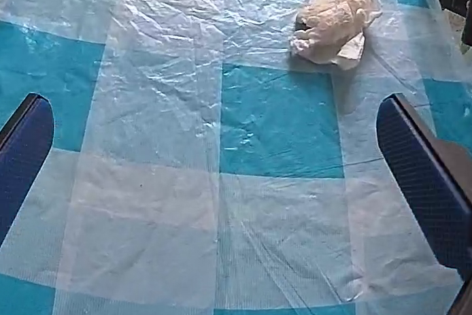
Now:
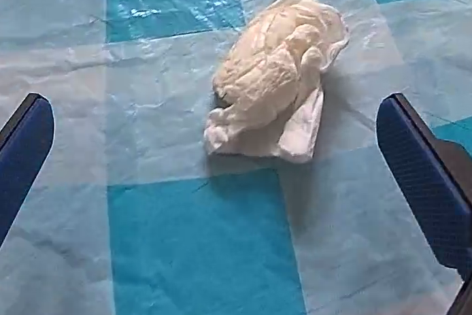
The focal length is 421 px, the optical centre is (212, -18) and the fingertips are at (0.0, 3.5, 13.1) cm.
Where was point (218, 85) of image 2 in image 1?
[302, 17]
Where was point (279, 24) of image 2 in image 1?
out of view
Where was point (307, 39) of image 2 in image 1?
[359, 3]
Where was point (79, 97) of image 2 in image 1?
[206, 7]
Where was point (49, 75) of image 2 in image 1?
out of view
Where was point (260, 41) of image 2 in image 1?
out of view
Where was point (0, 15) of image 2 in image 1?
out of view
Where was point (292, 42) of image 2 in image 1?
[351, 2]
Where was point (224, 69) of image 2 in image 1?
[306, 9]
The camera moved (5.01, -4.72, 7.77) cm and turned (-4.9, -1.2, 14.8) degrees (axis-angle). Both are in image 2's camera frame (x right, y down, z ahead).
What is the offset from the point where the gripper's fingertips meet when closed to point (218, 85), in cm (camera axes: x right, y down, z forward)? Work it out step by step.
Match in image 1: (302, 17)
Lens distortion: small
Corrected for the turn = (302, 17) rotated by (4.9, 1.2, -14.8) degrees = (312, -44)
Shift in y = -44 - 85 = -129 px
Pixels from centre = -44 - (-18) = -26 px
Depth = (focal length * move down - pixels from centre * move ahead) / shift = (421 * (-4.72) - (-26) * 7.77) / (-129) = (-1987.12 - (-202.02)) / (-129) = -1785.1 / (-129) = 13.8 cm
Right of the camera = (x - centre x) * depth / focal length = (218 - 212) * 13.8 / 421 = 0.2 cm
Down from the camera = (y - centre y) * depth / focal length = (85 - (-18)) * 13.8 / 421 = 3.4 cm
Offset = (right, down, depth) - fingertips = (0.2, 3.4, 13.8) - (0.0, 3.5, 13.1) = (0.2, -0.1, 0.7) cm
Between the fingers? maybe
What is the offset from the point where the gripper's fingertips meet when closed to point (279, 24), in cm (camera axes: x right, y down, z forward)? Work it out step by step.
Match in image 1: out of view, so can't triangulate
Depth by eye ~ 14.4 cm
Right of the camera = (x - centre x) * depth / focal length = (279 - 212) * 14.4 / 421 = 2.3 cm
Down from the camera = (y - centre y) * depth / focal length = (24 - (-18)) * 14.4 / 421 = 1.4 cm
Offset = (right, down, depth) - fingertips = (2.3, 1.4, 14.4) - (0.0, 3.5, 13.1) = (2.3, -2.1, 1.3) cm
Between the fingers? no
